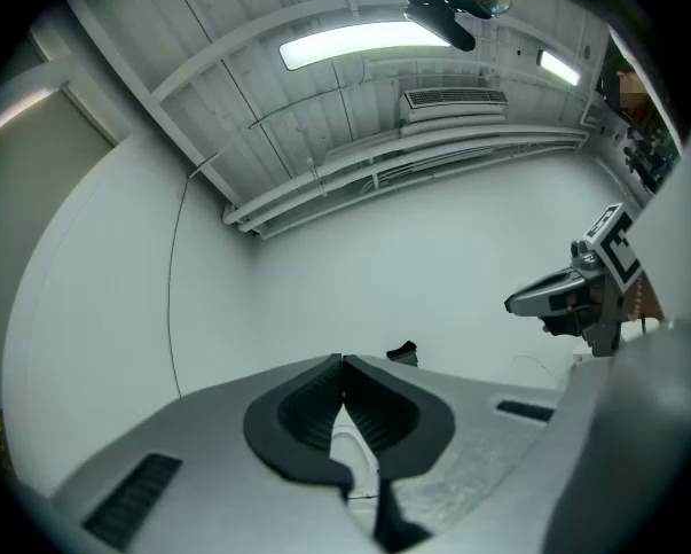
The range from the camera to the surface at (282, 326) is 1.4 m.
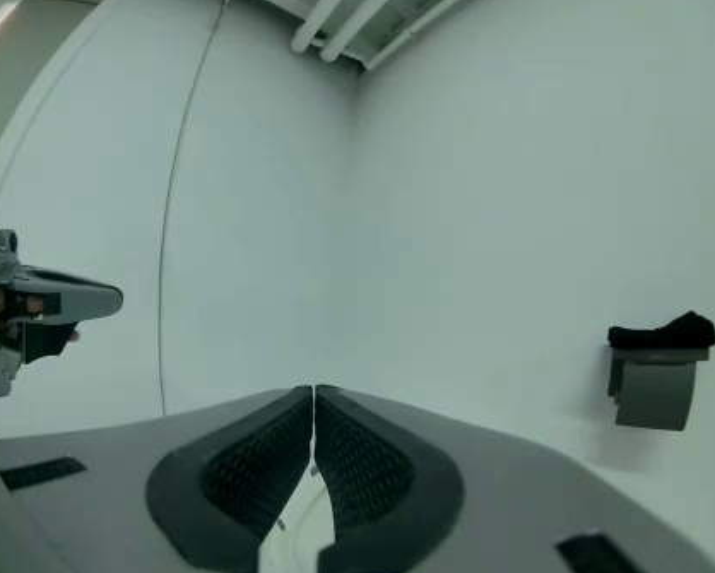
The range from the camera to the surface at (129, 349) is 0.7 m.
